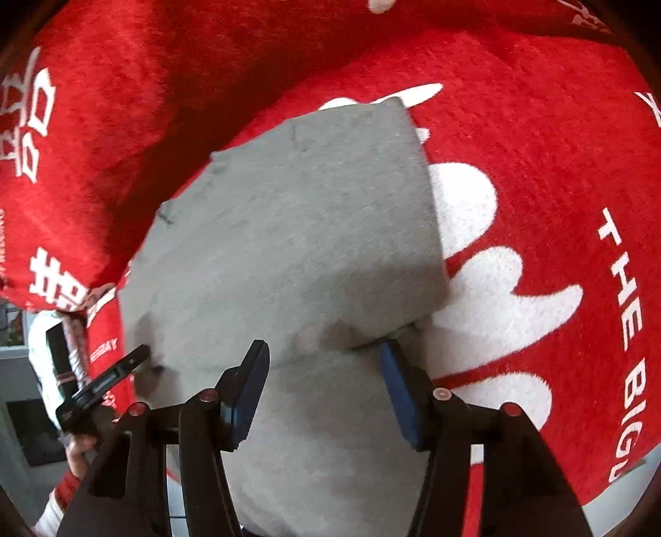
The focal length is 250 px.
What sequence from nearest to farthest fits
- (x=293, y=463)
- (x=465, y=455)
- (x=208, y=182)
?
(x=465, y=455)
(x=293, y=463)
(x=208, y=182)

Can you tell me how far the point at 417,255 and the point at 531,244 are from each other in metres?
0.074

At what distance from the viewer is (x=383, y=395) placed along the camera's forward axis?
0.455 ft

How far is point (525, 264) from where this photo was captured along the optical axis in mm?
114

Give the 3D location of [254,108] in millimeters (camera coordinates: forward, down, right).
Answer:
(206, -173, -71)

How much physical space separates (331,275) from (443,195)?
0.090 metres

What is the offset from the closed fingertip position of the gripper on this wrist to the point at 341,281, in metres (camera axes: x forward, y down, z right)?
(0.030, -0.036, 0.009)

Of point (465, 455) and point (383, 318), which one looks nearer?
point (465, 455)

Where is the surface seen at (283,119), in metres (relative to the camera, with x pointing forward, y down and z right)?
(0.213, -0.159, -0.042)

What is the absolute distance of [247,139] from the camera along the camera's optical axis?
0.232 m

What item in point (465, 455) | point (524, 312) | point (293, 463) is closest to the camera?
point (465, 455)

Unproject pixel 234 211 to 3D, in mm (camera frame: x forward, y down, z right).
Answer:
(232, -68, -89)

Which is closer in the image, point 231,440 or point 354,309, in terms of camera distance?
point 231,440

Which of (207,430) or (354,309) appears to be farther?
(354,309)

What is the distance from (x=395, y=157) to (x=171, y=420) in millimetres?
188

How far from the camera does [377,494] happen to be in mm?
126

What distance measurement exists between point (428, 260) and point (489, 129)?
4.54 inches

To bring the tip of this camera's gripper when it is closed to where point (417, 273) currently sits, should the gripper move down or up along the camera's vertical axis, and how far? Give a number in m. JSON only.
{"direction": "up", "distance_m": 0.040}

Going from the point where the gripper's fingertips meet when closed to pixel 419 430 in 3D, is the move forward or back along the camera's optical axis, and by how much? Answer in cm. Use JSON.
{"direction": "back", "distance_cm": 6.5}

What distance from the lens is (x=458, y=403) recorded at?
69 mm

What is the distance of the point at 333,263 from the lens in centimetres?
16.5

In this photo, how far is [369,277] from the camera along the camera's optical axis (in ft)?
0.495

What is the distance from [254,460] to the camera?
0.174 metres

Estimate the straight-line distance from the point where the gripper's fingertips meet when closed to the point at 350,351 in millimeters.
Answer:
28

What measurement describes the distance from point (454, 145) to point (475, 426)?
16.9cm

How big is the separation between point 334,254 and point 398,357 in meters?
0.084

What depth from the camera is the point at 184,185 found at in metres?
0.280
